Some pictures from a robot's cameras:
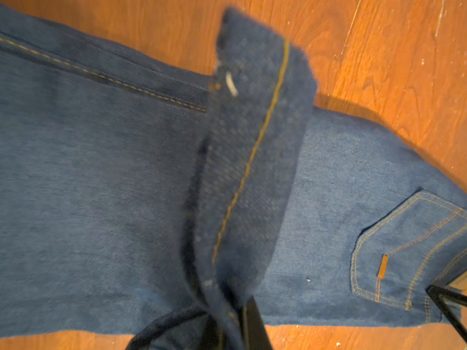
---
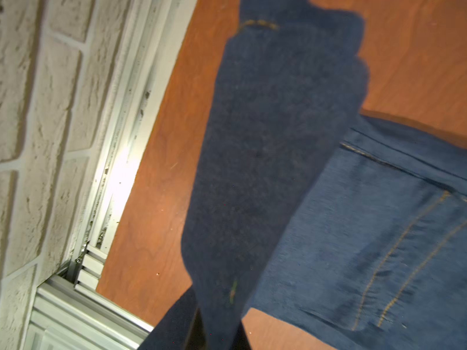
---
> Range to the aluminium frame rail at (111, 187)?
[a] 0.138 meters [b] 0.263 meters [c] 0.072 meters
b
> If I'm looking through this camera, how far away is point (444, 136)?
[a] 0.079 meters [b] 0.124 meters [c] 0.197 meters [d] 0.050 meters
c
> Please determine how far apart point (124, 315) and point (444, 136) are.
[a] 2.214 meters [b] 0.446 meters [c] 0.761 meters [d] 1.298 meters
b
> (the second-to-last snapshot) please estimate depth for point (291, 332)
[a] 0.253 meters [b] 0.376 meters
a
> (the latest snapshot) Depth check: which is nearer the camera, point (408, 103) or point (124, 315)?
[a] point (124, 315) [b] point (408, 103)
b
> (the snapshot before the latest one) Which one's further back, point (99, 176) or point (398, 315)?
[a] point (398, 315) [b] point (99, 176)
a
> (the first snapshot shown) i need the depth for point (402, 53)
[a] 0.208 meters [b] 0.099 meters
a
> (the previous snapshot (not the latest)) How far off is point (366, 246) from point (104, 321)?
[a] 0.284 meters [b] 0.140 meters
a
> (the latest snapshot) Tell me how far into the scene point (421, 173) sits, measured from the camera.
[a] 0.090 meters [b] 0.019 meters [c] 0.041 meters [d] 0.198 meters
d
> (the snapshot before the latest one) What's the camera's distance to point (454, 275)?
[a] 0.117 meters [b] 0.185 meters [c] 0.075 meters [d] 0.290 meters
d
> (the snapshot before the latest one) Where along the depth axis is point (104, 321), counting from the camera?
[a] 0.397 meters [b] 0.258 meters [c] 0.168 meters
c
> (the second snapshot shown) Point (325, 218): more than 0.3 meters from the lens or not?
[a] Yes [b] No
b
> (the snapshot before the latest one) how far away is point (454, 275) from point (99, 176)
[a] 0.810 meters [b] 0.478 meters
b
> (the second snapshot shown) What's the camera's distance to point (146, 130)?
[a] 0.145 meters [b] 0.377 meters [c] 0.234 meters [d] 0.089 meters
c
